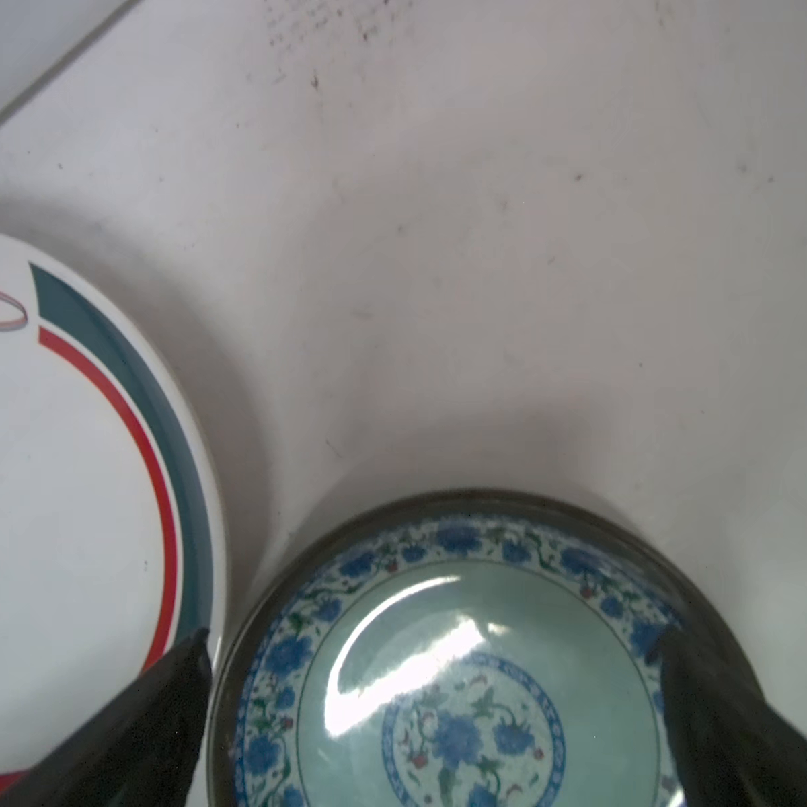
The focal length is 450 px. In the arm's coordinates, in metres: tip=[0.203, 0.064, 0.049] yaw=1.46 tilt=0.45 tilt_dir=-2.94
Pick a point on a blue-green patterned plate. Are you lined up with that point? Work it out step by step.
Blue-green patterned plate: pixel (436, 670)
Going straight down, the gripper lands at: (451, 582)
Gap right in the picture ≈ -0.005 m
Gap up in the picture ≈ -0.025 m
Picture right, in the arm's axes = (cos(yaw), sin(yaw)) = (cos(1.46), sin(1.46)) = (0.111, 0.994)
Picture up, in the arm's axes = (-sin(yaw), cos(yaw)) = (-0.994, 0.111)
Move = gap right * picture right + gap up * picture up = -0.005 * (0.111, 0.994) + (-0.025) * (-0.994, 0.111) = (0.024, -0.008) m
New position = tip + move = (0.203, 0.064) + (0.024, -0.008) = (0.227, 0.056) m
Distance to move = sqrt(0.024^2 + (-0.008)^2) = 0.025 m
Lined up (within 0.02 m)? 0.025 >= 0.02, so no
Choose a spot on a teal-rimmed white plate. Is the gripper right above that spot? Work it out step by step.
Teal-rimmed white plate: pixel (11, 522)
Going straight down, the gripper lands at: (451, 582)
Gap right in the picture ≈ -0.138 m
Gap up in the picture ≈ 0.013 m
Picture right, in the arm's axes = (cos(yaw), sin(yaw)) = (cos(1.46), sin(1.46)) = (0.111, 0.994)
Picture up, in the arm's axes = (-sin(yaw), cos(yaw)) = (-0.994, 0.111)
Move = gap right * picture right + gap up * picture up = -0.138 * (0.111, 0.994) + 0.013 * (-0.994, 0.111) = (-0.028, -0.136) m
New position = tip + move = (0.203, 0.064) + (-0.028, -0.136) = (0.175, -0.072) m
Distance to move = sqrt((-0.028)^2 + (-0.136)^2) = 0.139 m
Lined up (within 0.02 m)? 0.139 >= 0.02, so no
